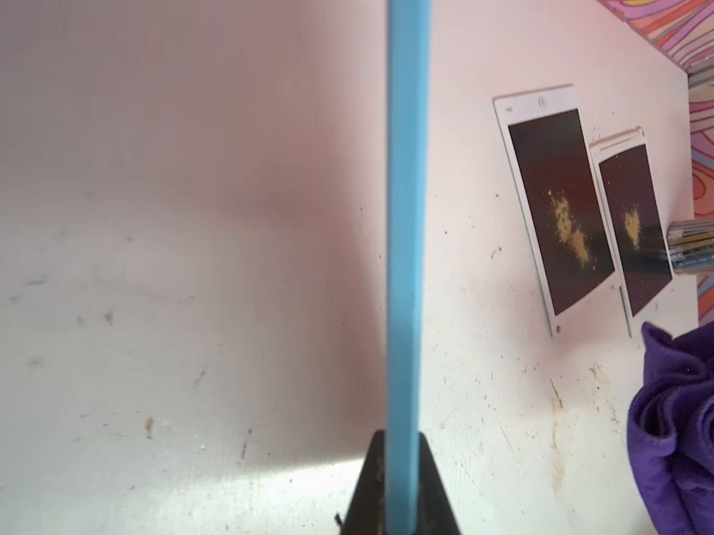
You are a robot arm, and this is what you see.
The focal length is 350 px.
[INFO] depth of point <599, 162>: 422 mm
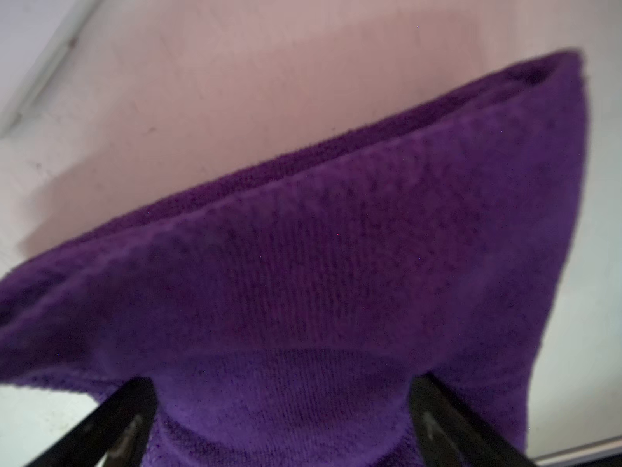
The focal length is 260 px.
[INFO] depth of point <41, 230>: 79 mm
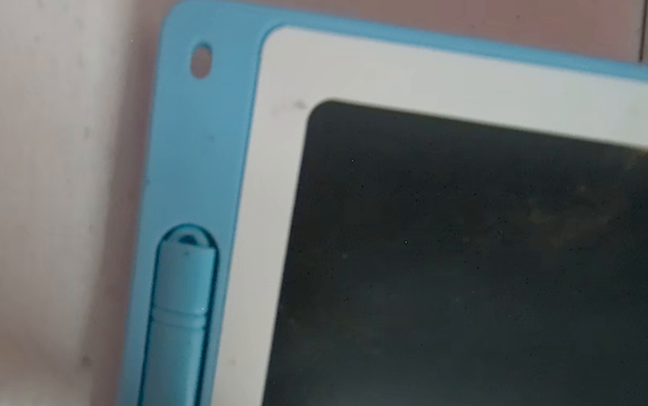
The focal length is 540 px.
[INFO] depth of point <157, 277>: 80 mm
